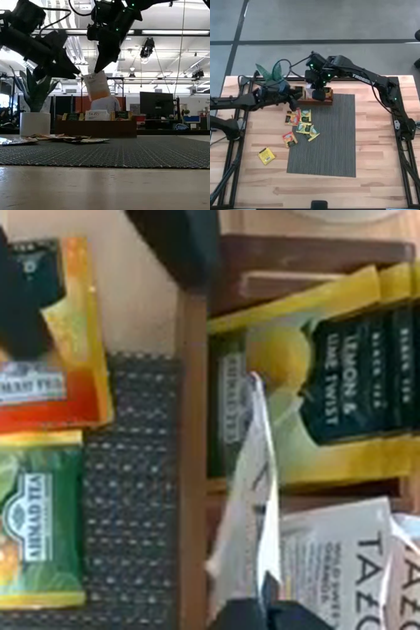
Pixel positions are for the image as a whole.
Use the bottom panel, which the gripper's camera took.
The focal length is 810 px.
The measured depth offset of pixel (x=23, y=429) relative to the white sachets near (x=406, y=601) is 68 millimetres.
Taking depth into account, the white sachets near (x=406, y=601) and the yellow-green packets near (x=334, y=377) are 75 millimetres apart.
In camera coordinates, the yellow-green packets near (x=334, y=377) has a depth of 264 millimetres.
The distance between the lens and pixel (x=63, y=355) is 308 millimetres.
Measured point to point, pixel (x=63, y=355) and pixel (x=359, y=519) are 132 millimetres apart.
